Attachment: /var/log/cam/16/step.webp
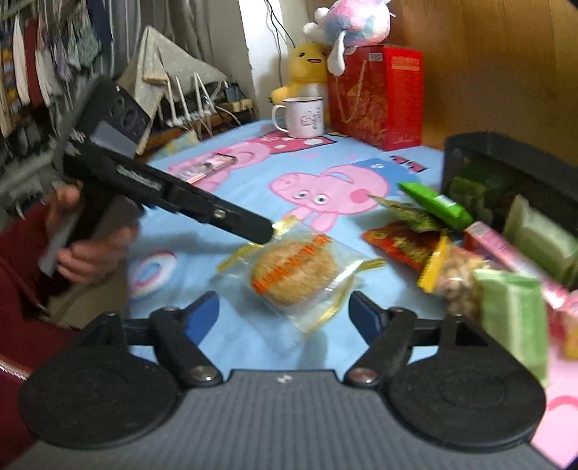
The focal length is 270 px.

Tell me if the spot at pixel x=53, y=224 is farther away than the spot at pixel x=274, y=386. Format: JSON {"result": true}
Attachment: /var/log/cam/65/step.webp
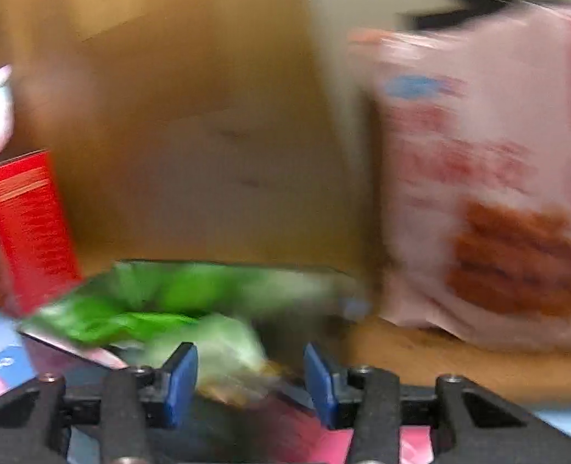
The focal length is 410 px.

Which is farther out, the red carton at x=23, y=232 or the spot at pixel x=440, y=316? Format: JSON {"result": "red carton at x=23, y=232"}
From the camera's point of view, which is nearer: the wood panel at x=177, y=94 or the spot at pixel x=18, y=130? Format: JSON {"result": "wood panel at x=177, y=94"}
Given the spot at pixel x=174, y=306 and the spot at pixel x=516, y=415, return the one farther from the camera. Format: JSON {"result": "spot at pixel x=174, y=306"}
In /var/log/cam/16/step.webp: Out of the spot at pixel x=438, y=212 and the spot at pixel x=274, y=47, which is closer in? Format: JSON {"result": "spot at pixel x=438, y=212"}
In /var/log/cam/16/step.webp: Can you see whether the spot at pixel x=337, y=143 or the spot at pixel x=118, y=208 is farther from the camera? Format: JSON {"result": "spot at pixel x=337, y=143"}
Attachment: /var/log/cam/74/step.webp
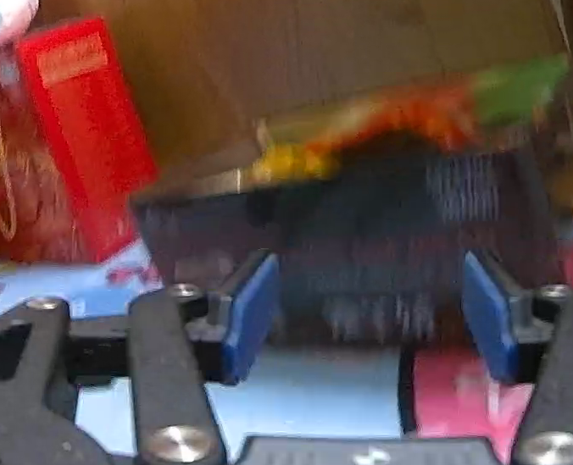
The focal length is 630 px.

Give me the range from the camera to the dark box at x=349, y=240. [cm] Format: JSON {"result_cm": 23.4}
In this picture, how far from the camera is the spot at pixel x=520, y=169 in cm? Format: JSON {"result_cm": 18.9}
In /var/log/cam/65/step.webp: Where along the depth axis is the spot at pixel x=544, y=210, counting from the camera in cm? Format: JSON {"result_cm": 22.7}
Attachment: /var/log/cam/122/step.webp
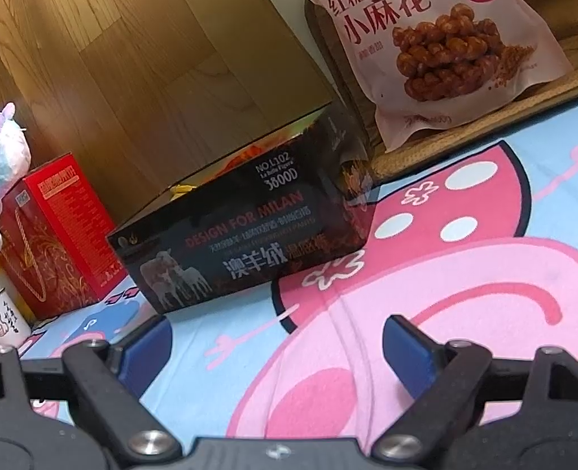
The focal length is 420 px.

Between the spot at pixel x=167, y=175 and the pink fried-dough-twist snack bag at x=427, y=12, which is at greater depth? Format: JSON {"result": "spot at pixel x=167, y=175"}
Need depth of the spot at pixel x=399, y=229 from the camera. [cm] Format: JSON {"result_cm": 26.1}
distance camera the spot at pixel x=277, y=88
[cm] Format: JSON {"result_cm": 48.1}
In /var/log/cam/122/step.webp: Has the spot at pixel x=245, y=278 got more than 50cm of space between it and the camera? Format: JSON {"result": false}
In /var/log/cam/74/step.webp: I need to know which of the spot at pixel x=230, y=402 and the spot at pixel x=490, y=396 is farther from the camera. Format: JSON {"result": "spot at pixel x=230, y=402"}
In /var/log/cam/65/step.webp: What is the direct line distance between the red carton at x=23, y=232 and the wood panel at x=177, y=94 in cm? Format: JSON {"result_cm": 24.5}
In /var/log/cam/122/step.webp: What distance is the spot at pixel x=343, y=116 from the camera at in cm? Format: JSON {"result_cm": 33.4}
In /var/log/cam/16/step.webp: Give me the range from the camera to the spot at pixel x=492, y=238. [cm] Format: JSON {"result_cm": 18.5}
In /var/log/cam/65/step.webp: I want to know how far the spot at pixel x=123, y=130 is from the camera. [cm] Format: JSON {"result_cm": 42.3}
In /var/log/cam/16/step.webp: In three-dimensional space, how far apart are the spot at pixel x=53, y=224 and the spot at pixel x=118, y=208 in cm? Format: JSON {"result_cm": 6.2}
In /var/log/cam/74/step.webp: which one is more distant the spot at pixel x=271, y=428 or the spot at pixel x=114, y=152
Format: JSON {"result": "spot at pixel x=114, y=152"}
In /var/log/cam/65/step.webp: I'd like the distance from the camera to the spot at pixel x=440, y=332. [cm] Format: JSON {"result_cm": 29.3}
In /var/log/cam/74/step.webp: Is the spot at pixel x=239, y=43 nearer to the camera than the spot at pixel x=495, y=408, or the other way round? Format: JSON {"result": "spot at pixel x=495, y=408"}
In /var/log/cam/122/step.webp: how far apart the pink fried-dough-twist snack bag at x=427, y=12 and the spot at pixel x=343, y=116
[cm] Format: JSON {"result_cm": 13.4}
